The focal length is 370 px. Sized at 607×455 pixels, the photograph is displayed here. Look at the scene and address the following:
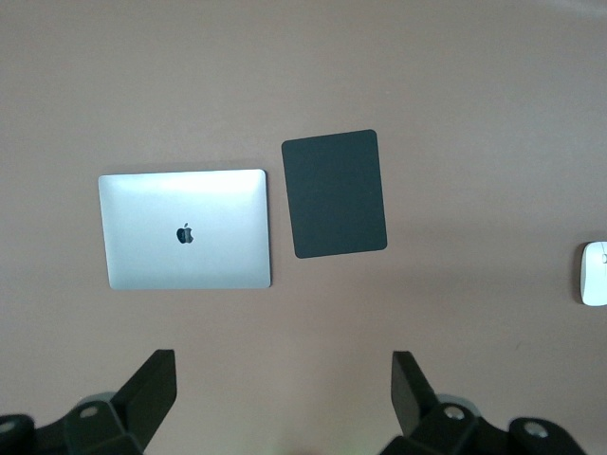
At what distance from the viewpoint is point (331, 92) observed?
0.620m

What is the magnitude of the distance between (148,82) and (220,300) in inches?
15.95

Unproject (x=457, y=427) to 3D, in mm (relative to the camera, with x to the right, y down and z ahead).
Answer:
(42, 54, 100)

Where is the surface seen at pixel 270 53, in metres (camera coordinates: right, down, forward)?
(-0.060, -0.301, 0.618)

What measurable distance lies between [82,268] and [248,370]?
1.207 feet

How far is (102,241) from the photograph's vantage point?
2.220 feet

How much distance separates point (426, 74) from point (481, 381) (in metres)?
0.556

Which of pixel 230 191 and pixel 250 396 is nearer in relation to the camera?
pixel 230 191

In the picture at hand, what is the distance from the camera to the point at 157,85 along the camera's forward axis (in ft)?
2.085

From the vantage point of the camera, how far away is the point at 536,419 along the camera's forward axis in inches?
4.04

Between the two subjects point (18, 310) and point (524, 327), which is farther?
point (18, 310)

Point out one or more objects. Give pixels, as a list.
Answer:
- mouse [596,273]

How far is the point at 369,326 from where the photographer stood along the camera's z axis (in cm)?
67.0

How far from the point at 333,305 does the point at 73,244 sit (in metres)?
0.497

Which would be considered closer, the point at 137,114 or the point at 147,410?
the point at 147,410

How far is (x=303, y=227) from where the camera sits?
2.139 feet

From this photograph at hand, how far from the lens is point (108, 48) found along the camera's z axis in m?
0.632

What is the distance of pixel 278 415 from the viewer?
2.306ft
